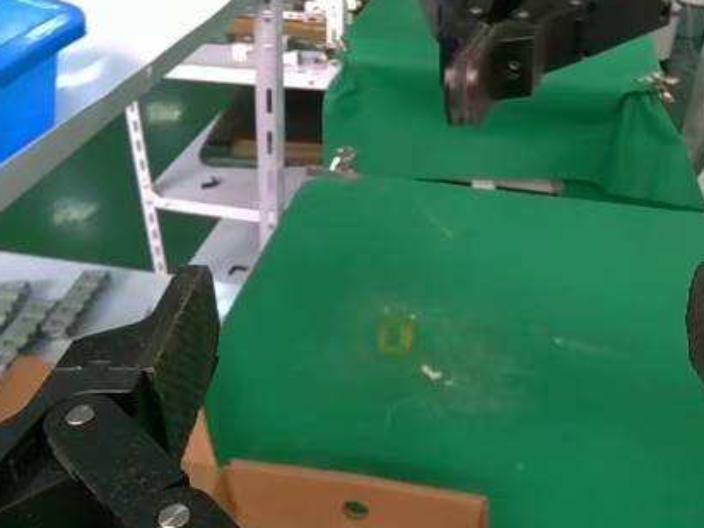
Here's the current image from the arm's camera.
I need to know which is nearer the camera, the spot at pixel (569, 224) or the spot at pixel (53, 226).
=> the spot at pixel (569, 224)
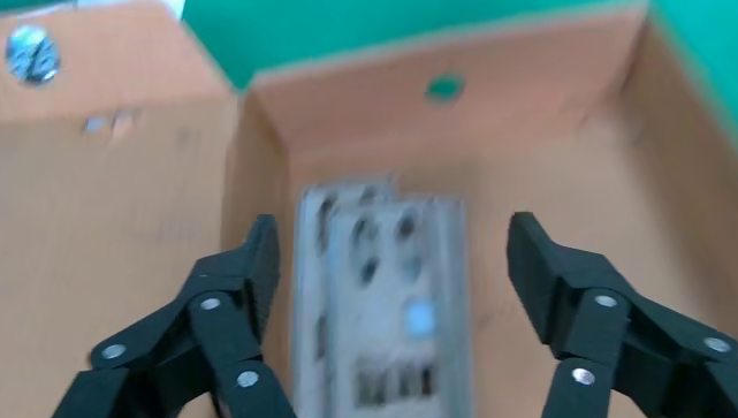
I need to know which is nearer the camera, the spot at pixel (187, 372) or the spot at pixel (16, 75).
=> the spot at pixel (187, 372)
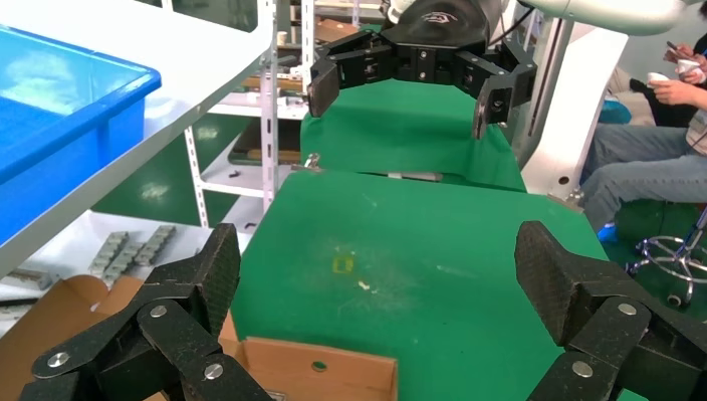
I need to know which is nearer the camera, the spot at pixel (476, 36) or the spot at pixel (388, 233).
=> the spot at pixel (476, 36)
